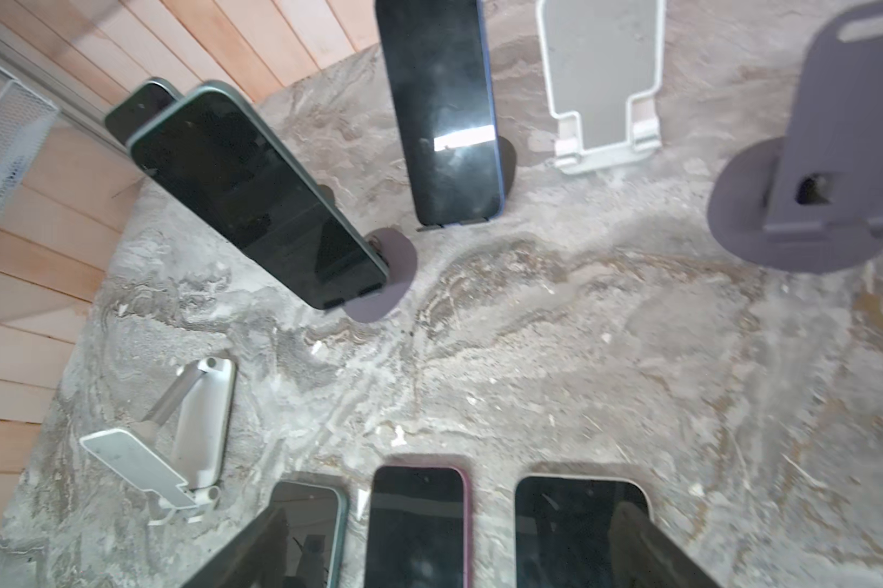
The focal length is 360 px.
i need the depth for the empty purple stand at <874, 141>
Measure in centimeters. 14.5 centimeters
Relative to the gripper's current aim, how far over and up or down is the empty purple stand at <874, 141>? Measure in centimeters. 17.3 centimeters to the right, 8.1 centimeters up
